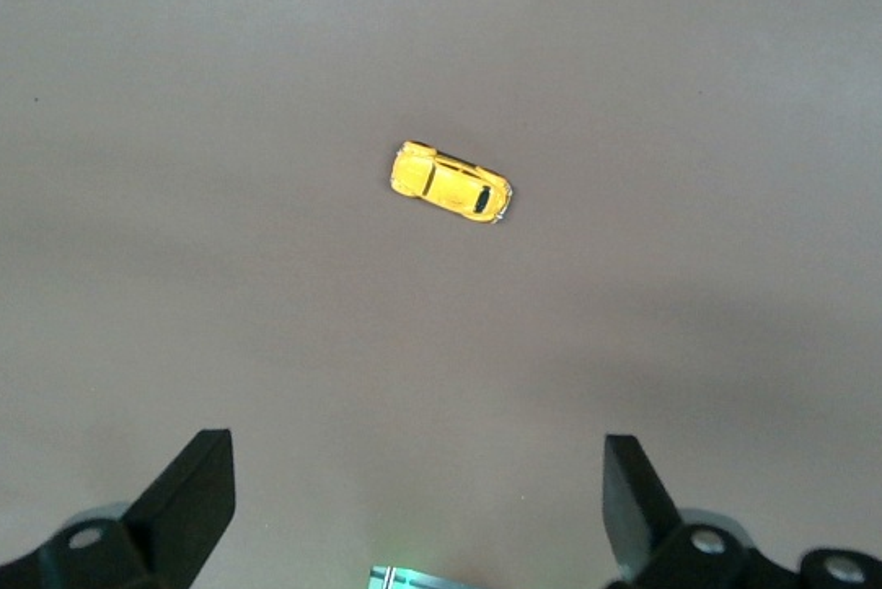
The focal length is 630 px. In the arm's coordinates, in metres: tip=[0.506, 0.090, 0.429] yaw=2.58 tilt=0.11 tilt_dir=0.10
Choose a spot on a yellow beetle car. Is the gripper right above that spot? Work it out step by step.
Yellow beetle car: pixel (458, 186)
Where the gripper would land: (486, 202)
Gap right in the image: about -0.024 m
Gap up in the image: about 0.014 m
Image right, in the arm's axes = (cos(yaw), sin(yaw)) = (cos(2.58), sin(2.58)) = (-0.846, 0.533)
Image up, in the arm's axes = (-sin(yaw), cos(yaw)) = (-0.533, -0.846)
Move = gap right * image right + gap up * image up = -0.024 * (-0.846, 0.533) + 0.014 * (-0.533, -0.846) = (0.013, -0.025) m
New position = tip + move = (0.506, 0.090) + (0.013, -0.025) = (0.519, 0.065) m
Distance to move = sqrt(0.013^2 + (-0.025)^2) = 0.028 m
Lined up (within 0.02 m)? 0.028 >= 0.02, so no
